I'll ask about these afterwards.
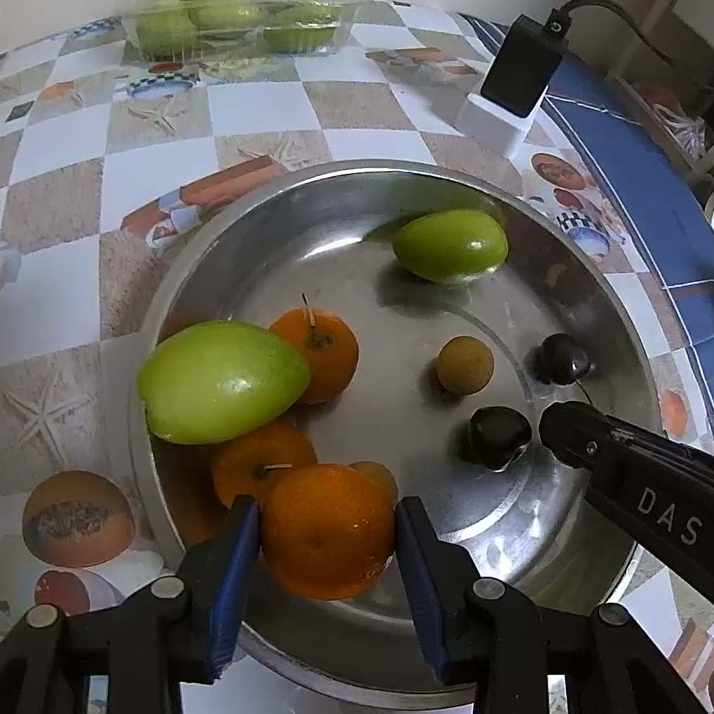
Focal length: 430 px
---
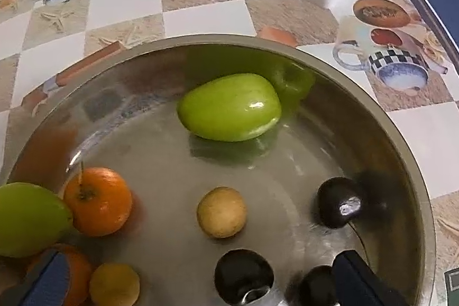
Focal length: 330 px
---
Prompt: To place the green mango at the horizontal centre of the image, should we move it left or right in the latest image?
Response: Right

